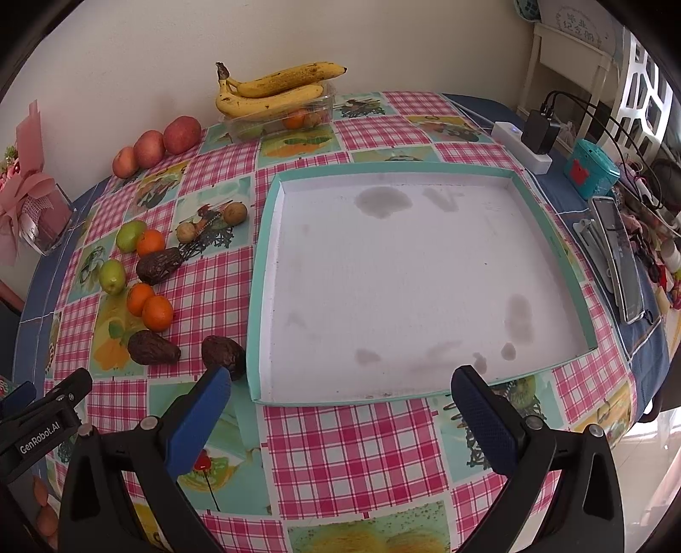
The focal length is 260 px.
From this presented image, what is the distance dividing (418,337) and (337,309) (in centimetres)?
6.7

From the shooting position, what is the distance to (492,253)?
0.22 metres

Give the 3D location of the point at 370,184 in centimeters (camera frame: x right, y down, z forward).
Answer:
(3.5, -12.0, 27.3)

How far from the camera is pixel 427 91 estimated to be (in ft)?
1.38

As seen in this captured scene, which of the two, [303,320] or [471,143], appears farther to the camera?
[471,143]

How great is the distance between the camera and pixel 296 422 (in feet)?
0.56

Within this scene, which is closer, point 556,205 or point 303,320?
point 303,320

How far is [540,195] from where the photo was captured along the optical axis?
262 millimetres

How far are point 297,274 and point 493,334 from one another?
0.576ft

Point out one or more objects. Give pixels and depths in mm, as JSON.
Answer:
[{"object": "shared tray", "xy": [259, 297], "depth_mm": 198}]

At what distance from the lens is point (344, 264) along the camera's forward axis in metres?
0.23

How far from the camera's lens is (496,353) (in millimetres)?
179

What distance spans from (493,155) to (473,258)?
0.668 feet

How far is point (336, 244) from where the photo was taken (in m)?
0.24

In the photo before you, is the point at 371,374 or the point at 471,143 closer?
the point at 371,374

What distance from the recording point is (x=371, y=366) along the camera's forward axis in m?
0.19

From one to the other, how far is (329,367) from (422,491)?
0.386ft

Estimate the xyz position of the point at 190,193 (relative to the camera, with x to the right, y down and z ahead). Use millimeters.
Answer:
(-207, -137, 300)
